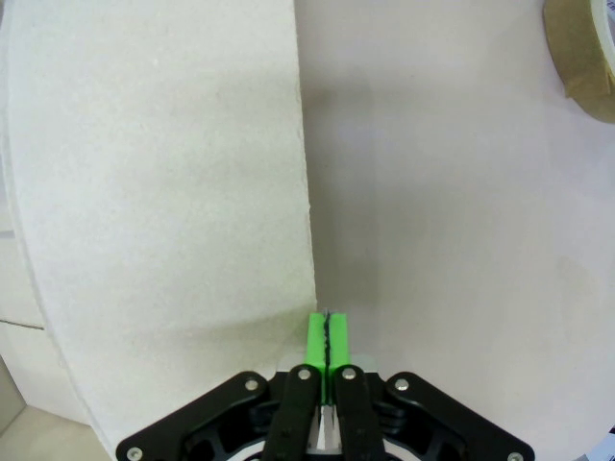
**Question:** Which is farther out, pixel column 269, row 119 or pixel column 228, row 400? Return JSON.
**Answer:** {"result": "pixel column 269, row 119"}

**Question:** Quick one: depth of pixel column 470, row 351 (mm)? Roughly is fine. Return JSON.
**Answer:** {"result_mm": 204}

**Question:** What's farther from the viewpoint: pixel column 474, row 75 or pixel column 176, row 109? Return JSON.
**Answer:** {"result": "pixel column 474, row 75"}

